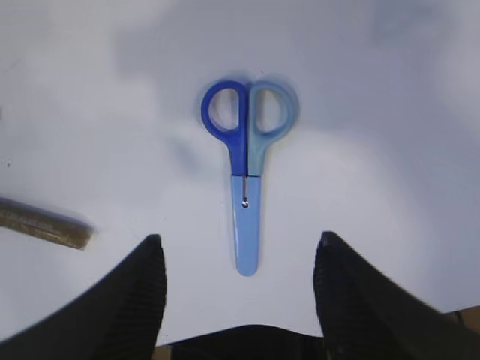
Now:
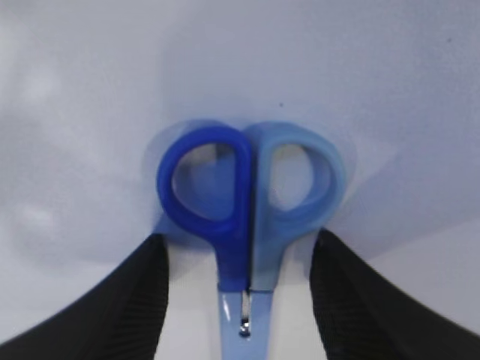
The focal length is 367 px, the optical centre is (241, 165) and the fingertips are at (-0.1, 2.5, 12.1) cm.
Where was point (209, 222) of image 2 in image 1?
[226, 131]
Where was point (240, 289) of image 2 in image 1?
[242, 175]
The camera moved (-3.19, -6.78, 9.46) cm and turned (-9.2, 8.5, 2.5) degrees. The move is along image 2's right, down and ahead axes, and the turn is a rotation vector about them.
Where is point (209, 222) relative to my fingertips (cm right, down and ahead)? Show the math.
In image 1: (226, 131)
Lens distortion: small
With the camera's turn undone = (226, 131) rotated by (9.2, -8.5, -2.5) degrees = (167, 71)
Parallax in y = 71 - 222 = -151 px
Pixels from centre = 71 - 165 = -94 px
Depth = (focal length · move down - pixels from centre · move ahead) / parallax = (367 · (-6.78) - (-94) · 9.46) / (-151) = (-2488.26 - (-889.24)) / (-151) = -1599.02 / (-151) = 10.6 cm
Right of the camera = (x - centre x) · depth / focal length = (209 - 241) · 10.6 / 367 = -0.9 cm
Down from the camera = (y - centre y) · depth / focal length = (222 - 165) · 10.6 / 367 = 1.6 cm
From the fingertips = (right, down, depth) - fingertips = (-0.9, 1.6, 10.6) - (-0.1, 2.5, 12.1) = (-0.8, -0.9, -1.5) cm
Would closing now pinch that exact spot? maybe
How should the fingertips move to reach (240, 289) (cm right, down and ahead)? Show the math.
In image 1: (242, 175)
Lens distortion: small
With the camera's turn undone = (242, 175) rotated by (9.2, -8.5, -2.5) degrees = (186, 117)
Parallax in y = 117 - 289 = -172 px
Pixels from centre = 117 - 165 = -48 px
Depth = (focal length · move down - pixels from centre · move ahead) / parallax = (367 · (-6.78) - (-48) · 9.46) / (-172) = (-2488.26 - (-454.08)) / (-172) = -2034.18 / (-172) = 11.8 cm
Right of the camera = (x - centre x) · depth / focal length = (240 - 241) · 11.8 / 367 = 0.0 cm
Down from the camera = (y - centre y) · depth / focal length = (289 - 165) · 11.8 / 367 = 4.0 cm
From the fingertips = (right, down, depth) - fingertips = (0.0, 4.0, 11.8) - (-0.1, 2.5, 12.1) = (0.1, 1.5, -0.3) cm
Would closing now pinch that exact spot? maybe
